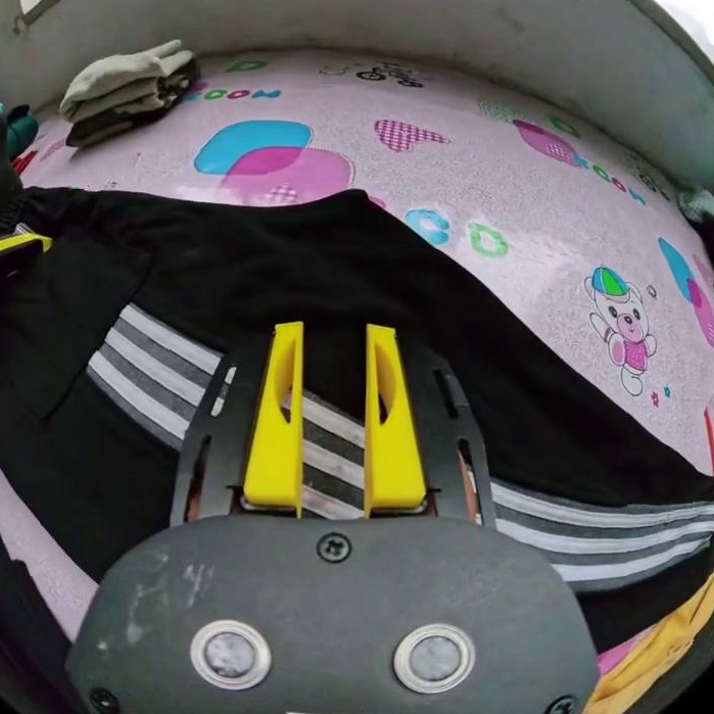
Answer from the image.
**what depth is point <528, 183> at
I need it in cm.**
Approx. 32.1 centimeters.

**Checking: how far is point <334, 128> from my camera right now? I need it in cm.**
Approx. 32.1 centimeters.

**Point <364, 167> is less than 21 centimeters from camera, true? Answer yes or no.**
No.

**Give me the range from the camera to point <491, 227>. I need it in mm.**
Approx. 277 millimeters.

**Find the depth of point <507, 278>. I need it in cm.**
Approx. 25.4 centimeters.

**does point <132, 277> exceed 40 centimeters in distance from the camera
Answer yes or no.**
No.

